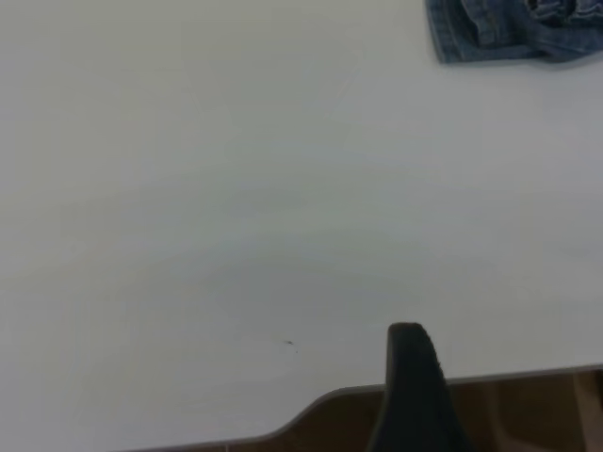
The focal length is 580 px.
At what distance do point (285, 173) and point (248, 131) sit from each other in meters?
0.052

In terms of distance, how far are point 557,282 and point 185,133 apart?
29.3cm

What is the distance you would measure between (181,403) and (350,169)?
0.203m

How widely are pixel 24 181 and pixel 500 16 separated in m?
0.406

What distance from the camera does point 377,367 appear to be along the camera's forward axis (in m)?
0.358

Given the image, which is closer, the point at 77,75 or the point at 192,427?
the point at 192,427

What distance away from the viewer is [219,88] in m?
0.479

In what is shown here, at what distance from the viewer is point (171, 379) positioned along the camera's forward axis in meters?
0.362

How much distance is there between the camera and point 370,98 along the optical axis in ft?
1.528

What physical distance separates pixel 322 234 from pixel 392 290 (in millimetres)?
63

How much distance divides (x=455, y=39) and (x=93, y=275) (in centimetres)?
34.2

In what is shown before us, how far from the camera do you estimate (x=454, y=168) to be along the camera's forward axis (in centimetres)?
43.0

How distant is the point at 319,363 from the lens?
1.185ft

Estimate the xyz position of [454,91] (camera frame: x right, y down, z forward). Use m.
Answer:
(0.117, -0.112, 0.463)

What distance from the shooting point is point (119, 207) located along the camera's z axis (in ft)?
1.402

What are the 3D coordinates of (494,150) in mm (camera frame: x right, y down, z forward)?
(141, -62, 437)

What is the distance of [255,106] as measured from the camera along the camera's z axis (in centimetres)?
46.7

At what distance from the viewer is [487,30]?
482 mm

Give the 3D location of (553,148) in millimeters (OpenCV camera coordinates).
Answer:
(184, -63, 436)

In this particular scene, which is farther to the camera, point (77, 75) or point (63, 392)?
point (77, 75)
